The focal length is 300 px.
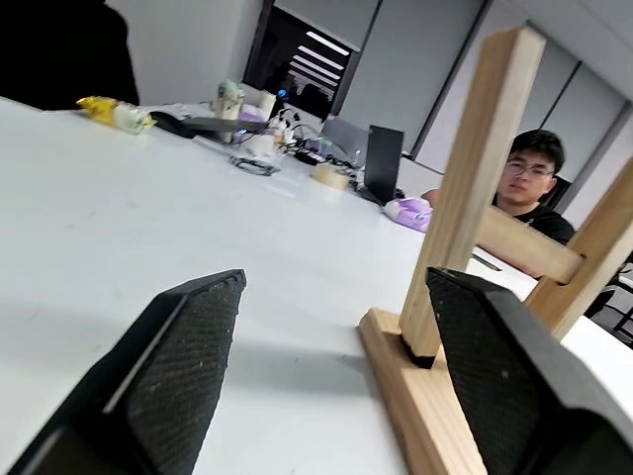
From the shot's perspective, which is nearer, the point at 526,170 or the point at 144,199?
the point at 144,199

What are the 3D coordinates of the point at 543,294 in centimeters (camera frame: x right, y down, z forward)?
(18.2, 3.1, 25.4)

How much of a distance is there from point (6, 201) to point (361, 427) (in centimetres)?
31.3

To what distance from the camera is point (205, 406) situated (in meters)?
0.075

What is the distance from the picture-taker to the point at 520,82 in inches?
7.00

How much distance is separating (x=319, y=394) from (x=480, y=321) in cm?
14.7

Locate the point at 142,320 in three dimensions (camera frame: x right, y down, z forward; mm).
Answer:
(-39, 13, 63)

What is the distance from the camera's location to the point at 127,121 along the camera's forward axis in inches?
20.55

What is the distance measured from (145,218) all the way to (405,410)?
28.5 cm

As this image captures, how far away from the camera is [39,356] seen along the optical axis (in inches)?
5.58

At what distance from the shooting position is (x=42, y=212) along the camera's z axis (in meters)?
0.239

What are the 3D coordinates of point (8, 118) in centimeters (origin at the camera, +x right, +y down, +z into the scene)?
(-40.8, -17.8, 37.6)

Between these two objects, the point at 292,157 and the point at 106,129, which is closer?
the point at 106,129

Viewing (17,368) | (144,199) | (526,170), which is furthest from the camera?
(526,170)

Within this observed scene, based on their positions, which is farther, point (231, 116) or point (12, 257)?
point (231, 116)

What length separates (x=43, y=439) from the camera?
40mm

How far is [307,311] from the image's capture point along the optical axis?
265mm

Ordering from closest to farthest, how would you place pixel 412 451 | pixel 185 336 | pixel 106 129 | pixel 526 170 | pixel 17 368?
pixel 185 336
pixel 17 368
pixel 412 451
pixel 106 129
pixel 526 170

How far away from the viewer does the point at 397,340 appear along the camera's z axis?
9.50 inches

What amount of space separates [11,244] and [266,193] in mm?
384

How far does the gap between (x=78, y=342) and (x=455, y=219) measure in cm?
22.8

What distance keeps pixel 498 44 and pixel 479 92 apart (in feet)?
0.087

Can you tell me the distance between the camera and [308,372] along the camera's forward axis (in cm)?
20.3
